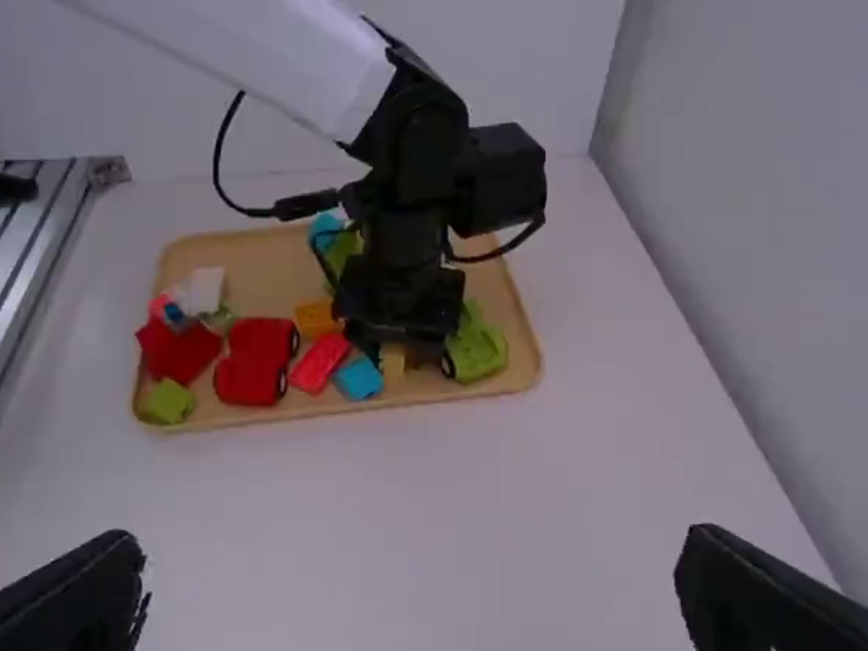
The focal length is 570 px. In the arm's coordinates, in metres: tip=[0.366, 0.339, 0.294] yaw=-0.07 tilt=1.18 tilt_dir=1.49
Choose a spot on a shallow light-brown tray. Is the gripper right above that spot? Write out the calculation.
Shallow light-brown tray: at (416, 388)
Where the gripper would land: below the picture
Gap right in the picture ≈ 0.010 m
Gap up in the picture ≈ 0.287 m
Picture right, in the arm's axes = (cos(yaw), sin(yaw)) = (cos(-0.07), sin(-0.07)) = (0.998, -0.070)
Picture up, in the arm's axes = (-sin(yaw), cos(yaw)) = (0.070, 0.998)
Move = gap right * picture right + gap up * picture up = 0.010 * (0.998, -0.070) + 0.287 * (0.070, 0.998) = (0.030, 0.286) m
New position = tip + move = (0.366, 0.339) + (0.030, 0.286) = (0.396, 0.625) m
Distance to move = sqrt(0.030^2 + 0.286^2) = 0.288 m
Lined up (within 0.02 m)? 0.288 >= 0.02, so no
